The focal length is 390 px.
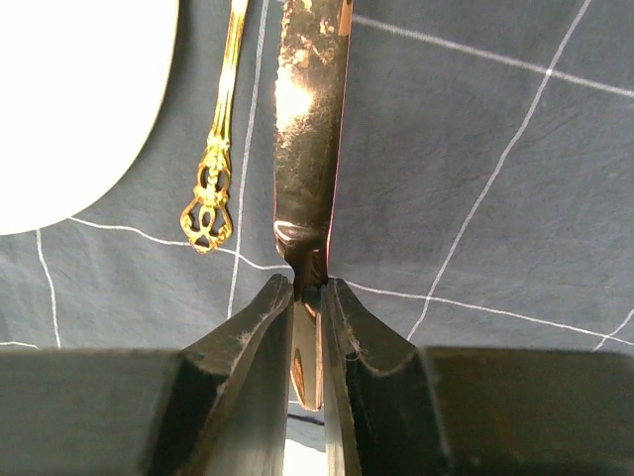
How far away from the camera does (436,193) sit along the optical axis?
0.14 meters

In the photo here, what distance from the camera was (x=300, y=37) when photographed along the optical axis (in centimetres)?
9.6

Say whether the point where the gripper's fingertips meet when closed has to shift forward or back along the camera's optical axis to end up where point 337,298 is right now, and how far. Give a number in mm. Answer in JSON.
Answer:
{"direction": "back", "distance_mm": 38}

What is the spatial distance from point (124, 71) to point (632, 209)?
0.598ft

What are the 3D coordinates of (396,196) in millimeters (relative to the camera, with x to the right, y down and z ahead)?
(31, -14, 146)

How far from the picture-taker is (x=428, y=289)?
17.0 cm

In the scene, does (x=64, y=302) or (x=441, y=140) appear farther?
(x=64, y=302)

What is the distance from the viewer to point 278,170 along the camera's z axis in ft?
0.39

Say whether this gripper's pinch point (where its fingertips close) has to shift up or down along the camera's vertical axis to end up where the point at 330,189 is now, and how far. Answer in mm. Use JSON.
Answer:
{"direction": "up", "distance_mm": 33}

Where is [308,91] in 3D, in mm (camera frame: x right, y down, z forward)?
(-2, -38, 103)

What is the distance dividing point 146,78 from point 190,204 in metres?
0.05

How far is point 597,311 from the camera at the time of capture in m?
0.17

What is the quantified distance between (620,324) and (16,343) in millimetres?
305

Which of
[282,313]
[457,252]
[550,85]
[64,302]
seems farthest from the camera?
[64,302]

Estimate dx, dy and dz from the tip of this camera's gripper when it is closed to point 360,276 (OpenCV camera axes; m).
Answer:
(0.022, -0.001, 0.019)

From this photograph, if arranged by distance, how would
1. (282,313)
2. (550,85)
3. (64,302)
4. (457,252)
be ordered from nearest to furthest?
1. (282,313)
2. (550,85)
3. (457,252)
4. (64,302)

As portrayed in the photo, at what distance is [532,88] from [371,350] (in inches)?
3.95

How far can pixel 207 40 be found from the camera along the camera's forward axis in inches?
4.69

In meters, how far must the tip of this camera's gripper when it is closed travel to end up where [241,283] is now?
0.04

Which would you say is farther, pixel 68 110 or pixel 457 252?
pixel 457 252

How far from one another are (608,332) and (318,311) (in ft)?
0.45

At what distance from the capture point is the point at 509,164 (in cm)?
13.6

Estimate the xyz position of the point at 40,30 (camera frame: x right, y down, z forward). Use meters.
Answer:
(-0.082, -0.061, 0.115)

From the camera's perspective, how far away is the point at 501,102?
0.408 ft

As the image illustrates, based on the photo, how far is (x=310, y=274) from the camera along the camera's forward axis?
14.0 centimetres

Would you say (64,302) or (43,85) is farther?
(64,302)
